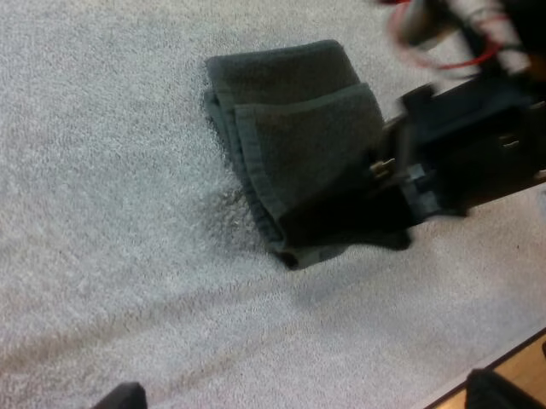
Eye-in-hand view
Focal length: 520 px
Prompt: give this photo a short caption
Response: robot gripper reaching over a fuzzy pale surface

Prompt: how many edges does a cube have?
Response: 12 edges

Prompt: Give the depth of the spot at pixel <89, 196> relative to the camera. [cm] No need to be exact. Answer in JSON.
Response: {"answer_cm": 31}

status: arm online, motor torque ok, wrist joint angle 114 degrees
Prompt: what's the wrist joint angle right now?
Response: 114 degrees

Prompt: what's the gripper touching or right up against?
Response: a dark folded cloth

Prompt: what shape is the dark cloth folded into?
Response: it's folded into a roughly rectangular shape.

